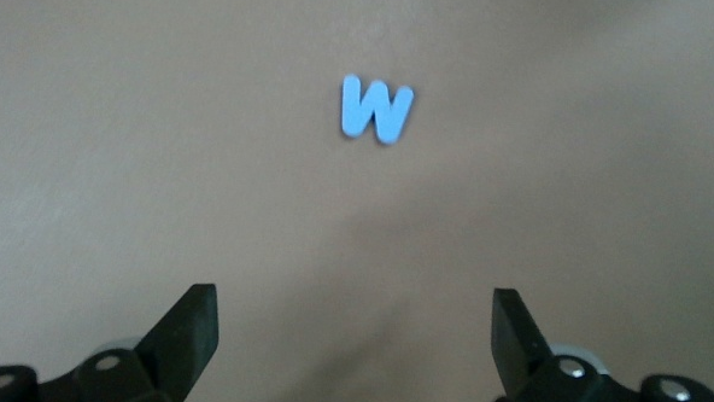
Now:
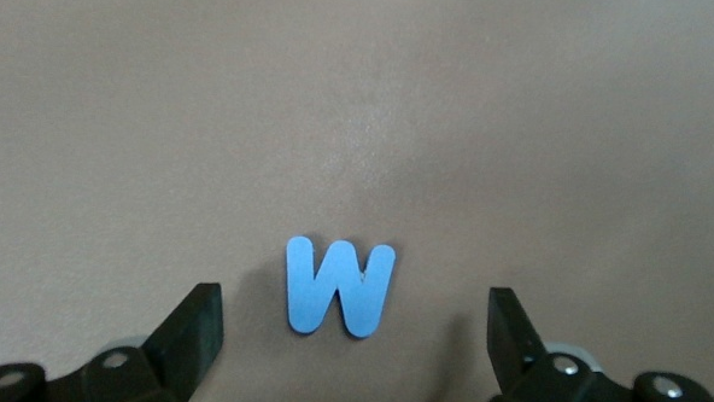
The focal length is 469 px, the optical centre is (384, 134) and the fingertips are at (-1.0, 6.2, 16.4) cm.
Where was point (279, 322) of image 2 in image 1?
[334, 130]
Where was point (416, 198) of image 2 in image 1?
[432, 59]
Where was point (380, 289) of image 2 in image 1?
[402, 115]
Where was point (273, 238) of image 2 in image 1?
[333, 75]
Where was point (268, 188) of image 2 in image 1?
[330, 43]
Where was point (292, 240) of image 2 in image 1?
[346, 77]
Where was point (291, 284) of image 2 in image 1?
[344, 105]
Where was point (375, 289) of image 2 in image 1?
[398, 115]
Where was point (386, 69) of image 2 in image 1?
out of view
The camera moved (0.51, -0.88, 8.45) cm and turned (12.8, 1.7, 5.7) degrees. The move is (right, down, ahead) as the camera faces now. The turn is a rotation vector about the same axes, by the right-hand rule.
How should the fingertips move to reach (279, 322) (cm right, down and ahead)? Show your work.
Same point in image 1: (334, 130)
Lens distortion: small
With the camera's turn undone = (334, 130) rotated by (-12.8, -1.7, -5.7) degrees = (324, 242)
Disparity in y = 242 − 322 = -80 px
Pixels from centre = 242 − 134 = 108 px
Depth = (focal length × move down − pixels from centre × move ahead) ÷ disparity = (469 × (-0.88) − 108 × 8.45) ÷ (-80) = (-412.72 − 912.6) ÷ (-80) = -1325.32 ÷ (-80) = 16.6 cm
Right of the camera = (x − centre x) × depth ÷ focal length = (279 − 384) × 16.6 ÷ 469 = -3.7 cm
Down from the camera = (y − centre y) × depth ÷ focal length = (322 − 134) × 16.6 ÷ 469 = 6.7 cm
From the fingertips = (right, down, depth) − fingertips = (-3.7, 6.7, 16.6) − (-1.0, 6.2, 16.4) = (-2.7, 0.5, 0.2) cm
Between the fingers? maybe
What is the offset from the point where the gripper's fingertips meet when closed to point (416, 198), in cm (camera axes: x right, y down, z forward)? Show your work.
Same point in image 1: (432, 59)
Lens distortion: small
With the camera's turn undone = (432, 59) rotated by (-12.8, -1.7, -5.7) degrees = (415, 161)
Disparity in y = 161 − 198 = -37 px
Pixels from centre = 161 − 134 = 27 px
Depth = (focal length × move down − pixels from centre × move ahead) ÷ disparity = (469 × (-0.88) − 27 × 8.45) ÷ (-37) = (-412.72 − 228.15) ÷ (-37) = -640.87 ÷ (-37) = 17.3 cm
Right of the camera = (x − centre x) × depth ÷ focal length = (416 − 384) × 17.3 ÷ 469 = 1.2 cm
Down from the camera = (y − centre y) × depth ÷ focal length = (198 − 134) × 17.3 ÷ 469 = 2.4 cm
From the fingertips = (right, down, depth) − fingertips = (1.2, 2.4, 17.3) − (-1.0, 6.2, 16.4) = (2.2, -3.8, 0.9) cm
Between the fingers? no
